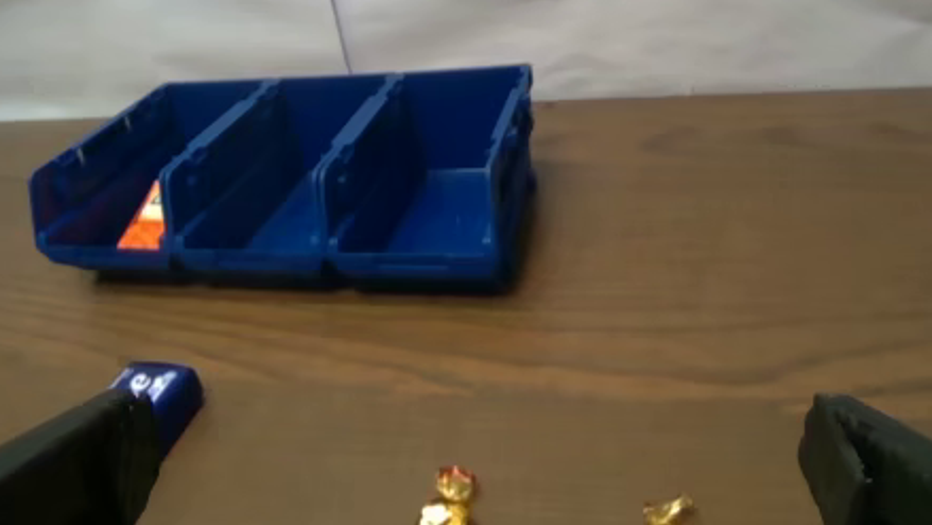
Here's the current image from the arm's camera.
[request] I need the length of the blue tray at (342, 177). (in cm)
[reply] 30.9 cm, roughly.
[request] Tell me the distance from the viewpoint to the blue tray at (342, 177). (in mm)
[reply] The camera is 396 mm from the blue tray at (342, 177).
